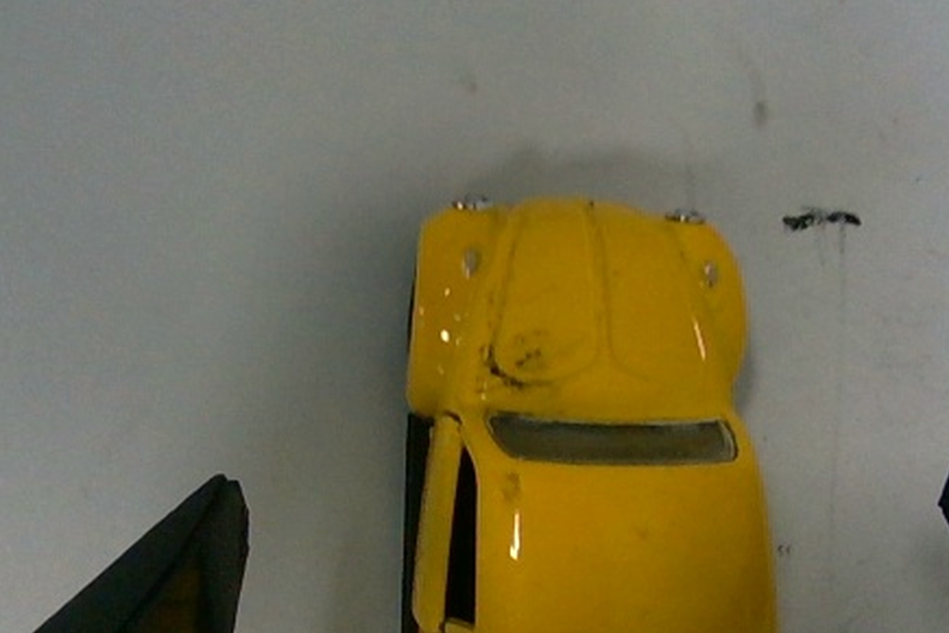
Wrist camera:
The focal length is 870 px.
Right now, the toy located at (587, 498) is 0.6 centimetres from the gripper tips.
